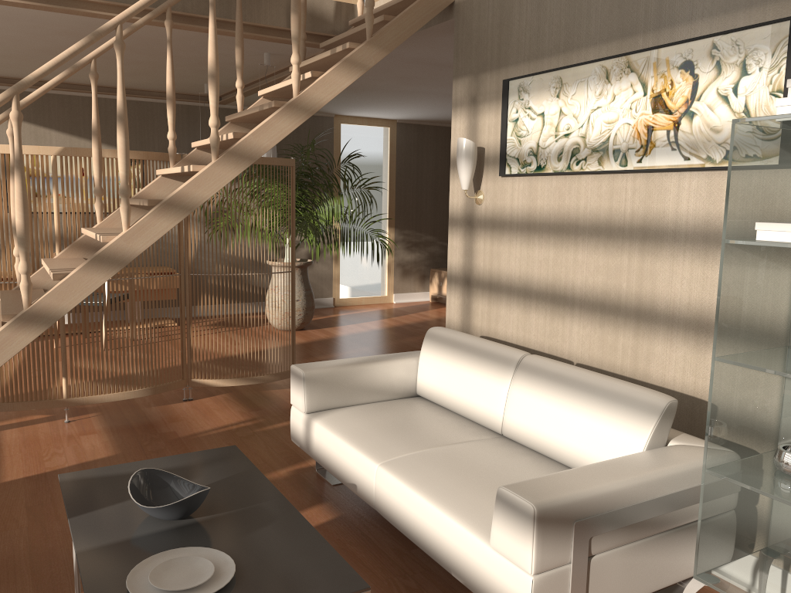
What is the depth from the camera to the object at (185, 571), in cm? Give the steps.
Edges: (149, 580), (214, 567)
Physical span across the line of sight ≈ 18.8 cm
Span in pixels = √((214 − 149)² + (580 − 567)²) = 66 px
Focal length ≈ 690 px
Distance from the camera = focal length × physical span / span in pixels = 690 × 18.8 / 66 = 196.5 cm
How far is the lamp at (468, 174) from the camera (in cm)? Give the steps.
Edges: (468, 139), (477, 205)
Physical span across the line of sight ≈ 36.2 cm
Span in pixels = √((477 − 468)² + (205 − 139)²) = 67 px
Distance from the camera = focal length × physical span / span in pixels = 690 × 36.2 / 67 = 372.8 cm
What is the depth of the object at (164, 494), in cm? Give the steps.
Edges: (128, 482), (197, 508)
Physical span across the line of sight ≈ 25.2 cm
Span in pixels = √((197 − 128)² + (508 − 482)²) = 74 px
Distance from the camera = focal length × physical span / span in pixels = 690 × 25.2 / 74 = 235.0 cm
